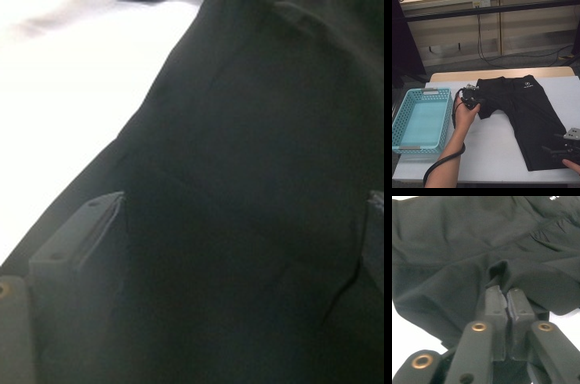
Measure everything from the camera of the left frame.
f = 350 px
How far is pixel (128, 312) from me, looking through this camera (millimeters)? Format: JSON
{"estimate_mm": 138}
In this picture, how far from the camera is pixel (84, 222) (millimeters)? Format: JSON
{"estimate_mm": 83}
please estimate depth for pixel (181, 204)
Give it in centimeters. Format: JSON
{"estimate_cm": 16}
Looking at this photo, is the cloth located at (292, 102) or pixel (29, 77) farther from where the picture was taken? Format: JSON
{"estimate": "pixel (29, 77)"}
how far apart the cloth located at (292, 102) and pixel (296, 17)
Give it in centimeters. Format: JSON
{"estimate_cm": 7}
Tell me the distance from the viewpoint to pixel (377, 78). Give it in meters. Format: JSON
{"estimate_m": 0.19}
